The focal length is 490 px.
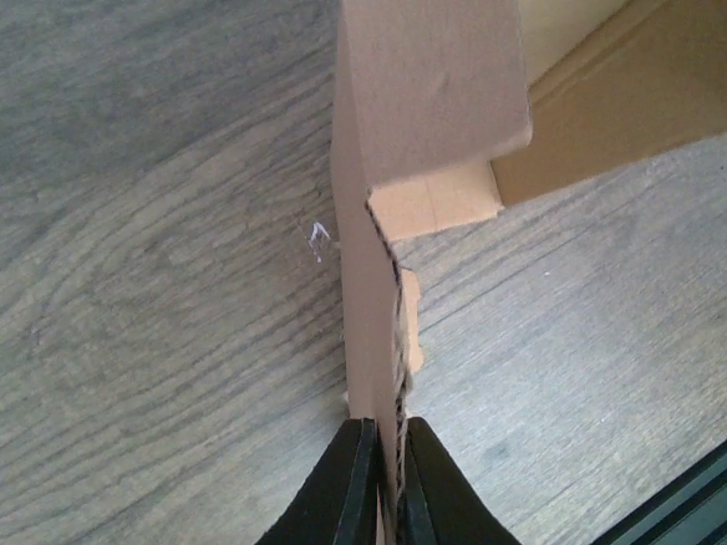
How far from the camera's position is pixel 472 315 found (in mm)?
297

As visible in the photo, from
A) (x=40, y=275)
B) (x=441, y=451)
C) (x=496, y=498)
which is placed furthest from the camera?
(x=496, y=498)

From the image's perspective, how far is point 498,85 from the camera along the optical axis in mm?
78

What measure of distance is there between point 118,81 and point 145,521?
243mm

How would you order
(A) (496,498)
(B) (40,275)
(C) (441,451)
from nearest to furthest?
(C) (441,451) < (B) (40,275) < (A) (496,498)

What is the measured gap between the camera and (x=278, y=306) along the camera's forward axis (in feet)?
0.924

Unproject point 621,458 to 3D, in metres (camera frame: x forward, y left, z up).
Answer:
(0.311, -0.169, -0.122)

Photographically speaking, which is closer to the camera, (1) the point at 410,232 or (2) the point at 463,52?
(2) the point at 463,52

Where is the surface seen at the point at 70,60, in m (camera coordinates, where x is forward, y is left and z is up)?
(0.267, 0.159, 0.115)

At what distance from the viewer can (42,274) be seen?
10.44 inches

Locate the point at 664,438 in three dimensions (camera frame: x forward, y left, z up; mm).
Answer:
(315, -200, -111)

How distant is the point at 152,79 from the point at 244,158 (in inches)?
2.59

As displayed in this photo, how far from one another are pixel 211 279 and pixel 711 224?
0.327 m

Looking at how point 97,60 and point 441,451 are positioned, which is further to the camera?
point 97,60

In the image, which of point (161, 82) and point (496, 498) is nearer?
point (161, 82)

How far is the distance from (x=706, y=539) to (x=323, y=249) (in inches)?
12.64

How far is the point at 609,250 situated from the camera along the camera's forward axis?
0.309 m

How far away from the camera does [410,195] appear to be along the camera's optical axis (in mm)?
287

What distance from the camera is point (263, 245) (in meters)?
0.281

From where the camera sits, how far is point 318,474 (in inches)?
2.70

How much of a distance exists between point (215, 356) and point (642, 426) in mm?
275

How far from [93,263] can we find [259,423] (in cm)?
12.7

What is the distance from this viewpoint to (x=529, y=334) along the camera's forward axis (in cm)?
30.2
